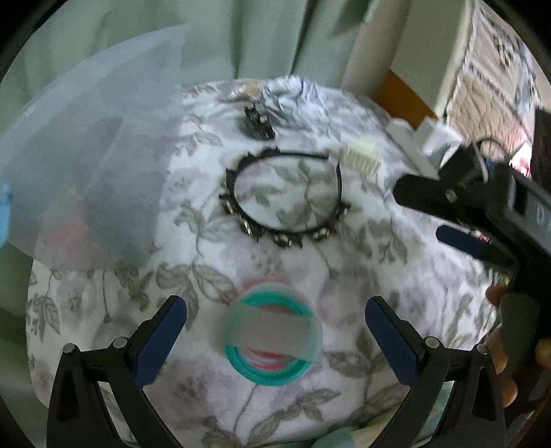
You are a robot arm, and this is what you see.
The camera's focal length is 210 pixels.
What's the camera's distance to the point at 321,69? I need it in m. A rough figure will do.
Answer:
Roughly 0.34 meters from the viewpoint.
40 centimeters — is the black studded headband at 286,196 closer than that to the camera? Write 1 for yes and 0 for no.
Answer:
1
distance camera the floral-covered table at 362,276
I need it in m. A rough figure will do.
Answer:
0.18 meters, roughly.
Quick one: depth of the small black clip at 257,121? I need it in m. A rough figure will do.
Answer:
It's about 0.24 meters away.
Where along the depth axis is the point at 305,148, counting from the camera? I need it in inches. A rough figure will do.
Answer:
It's about 10 inches away.
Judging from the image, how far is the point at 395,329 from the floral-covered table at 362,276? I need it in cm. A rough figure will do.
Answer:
The distance is about 11 centimeters.
